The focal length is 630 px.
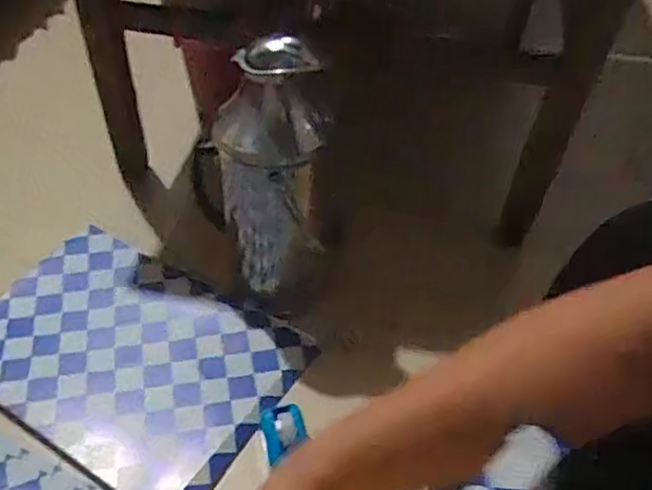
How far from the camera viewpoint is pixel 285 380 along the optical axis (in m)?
0.853

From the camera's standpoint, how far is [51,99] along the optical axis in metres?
1.127

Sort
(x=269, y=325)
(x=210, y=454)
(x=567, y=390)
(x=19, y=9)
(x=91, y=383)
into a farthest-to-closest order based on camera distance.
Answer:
(x=19, y=9), (x=269, y=325), (x=91, y=383), (x=210, y=454), (x=567, y=390)

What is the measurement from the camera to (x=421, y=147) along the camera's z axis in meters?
1.096

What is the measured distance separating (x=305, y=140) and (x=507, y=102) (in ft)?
1.208

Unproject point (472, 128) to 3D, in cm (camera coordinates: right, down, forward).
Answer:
(24.3, -19.2, 107.2)

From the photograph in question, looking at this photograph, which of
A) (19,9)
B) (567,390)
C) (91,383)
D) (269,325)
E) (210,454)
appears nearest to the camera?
(567,390)

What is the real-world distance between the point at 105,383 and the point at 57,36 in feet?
1.862

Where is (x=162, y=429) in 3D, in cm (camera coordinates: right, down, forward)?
(-20.6, 23.3, 78.1)

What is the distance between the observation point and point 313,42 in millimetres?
1520

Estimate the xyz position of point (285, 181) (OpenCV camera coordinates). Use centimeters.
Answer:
(-4.8, -7.5, 76.4)

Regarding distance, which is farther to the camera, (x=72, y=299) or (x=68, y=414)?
(x=72, y=299)

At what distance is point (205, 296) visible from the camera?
0.950 m

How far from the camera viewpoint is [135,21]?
96.6 cm

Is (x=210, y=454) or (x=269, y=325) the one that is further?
(x=269, y=325)

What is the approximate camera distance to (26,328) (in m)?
0.885

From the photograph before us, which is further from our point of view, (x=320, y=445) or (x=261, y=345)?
(x=261, y=345)

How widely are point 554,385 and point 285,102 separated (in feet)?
1.639

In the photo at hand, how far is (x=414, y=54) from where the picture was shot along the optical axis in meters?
1.227

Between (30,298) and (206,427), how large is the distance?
1.134 ft

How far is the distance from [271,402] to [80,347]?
0.280 meters

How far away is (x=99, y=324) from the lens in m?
0.901

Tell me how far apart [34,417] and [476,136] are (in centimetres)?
79.4
